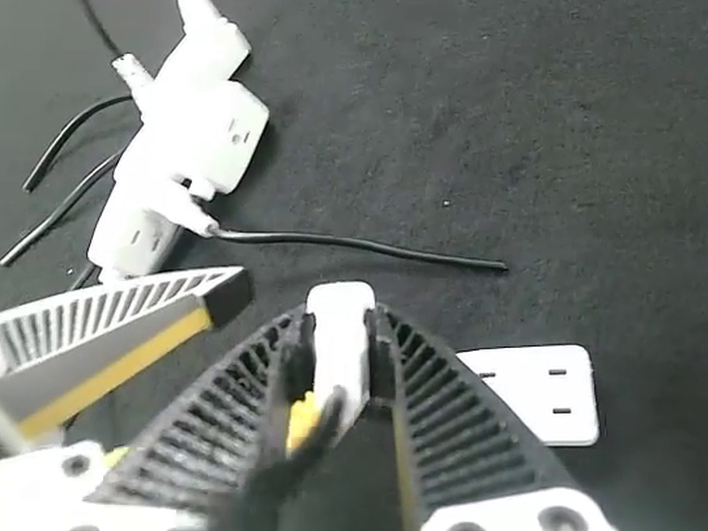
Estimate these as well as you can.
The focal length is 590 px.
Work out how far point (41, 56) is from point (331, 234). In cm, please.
29.3 cm

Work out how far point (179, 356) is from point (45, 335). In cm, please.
12.2 cm

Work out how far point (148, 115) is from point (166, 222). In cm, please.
5.6 cm

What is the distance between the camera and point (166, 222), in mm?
285 mm

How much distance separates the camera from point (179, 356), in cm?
26.8 cm

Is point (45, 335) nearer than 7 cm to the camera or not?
no

